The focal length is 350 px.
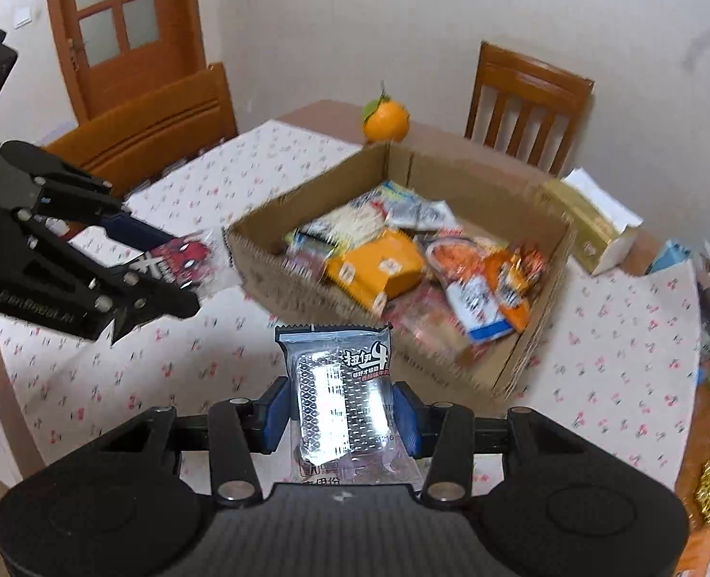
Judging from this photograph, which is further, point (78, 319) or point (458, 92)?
point (458, 92)

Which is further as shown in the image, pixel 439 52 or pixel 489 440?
pixel 439 52

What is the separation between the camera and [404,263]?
0.309 meters

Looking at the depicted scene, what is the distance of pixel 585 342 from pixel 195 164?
1.975 ft

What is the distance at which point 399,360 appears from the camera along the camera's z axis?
0.769 feet

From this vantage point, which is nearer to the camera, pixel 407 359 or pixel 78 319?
pixel 78 319

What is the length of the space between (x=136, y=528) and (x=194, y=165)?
0.585 metres

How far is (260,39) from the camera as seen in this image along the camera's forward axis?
4.721 ft

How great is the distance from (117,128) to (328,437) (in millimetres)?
612

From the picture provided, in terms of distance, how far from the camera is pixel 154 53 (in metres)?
1.413

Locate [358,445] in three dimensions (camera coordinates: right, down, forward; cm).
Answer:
(0.2, 5.9, 12.4)

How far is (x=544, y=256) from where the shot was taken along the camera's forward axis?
377 mm

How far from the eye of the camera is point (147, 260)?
173mm

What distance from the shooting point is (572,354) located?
30.7 cm

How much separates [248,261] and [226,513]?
0.255 metres

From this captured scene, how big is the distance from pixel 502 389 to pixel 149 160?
0.638 m

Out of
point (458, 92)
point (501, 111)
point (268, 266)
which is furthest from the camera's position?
point (458, 92)

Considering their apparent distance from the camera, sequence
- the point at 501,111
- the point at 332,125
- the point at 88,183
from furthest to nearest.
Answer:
the point at 501,111, the point at 332,125, the point at 88,183

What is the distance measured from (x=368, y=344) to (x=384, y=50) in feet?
4.612

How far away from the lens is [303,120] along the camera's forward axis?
0.635m

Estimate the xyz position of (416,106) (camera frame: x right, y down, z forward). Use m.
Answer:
(0.248, -0.722, 1.267)

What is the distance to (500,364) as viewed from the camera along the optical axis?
0.927 ft

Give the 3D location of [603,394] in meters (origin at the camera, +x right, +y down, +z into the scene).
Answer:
(0.246, 0.100, 0.276)
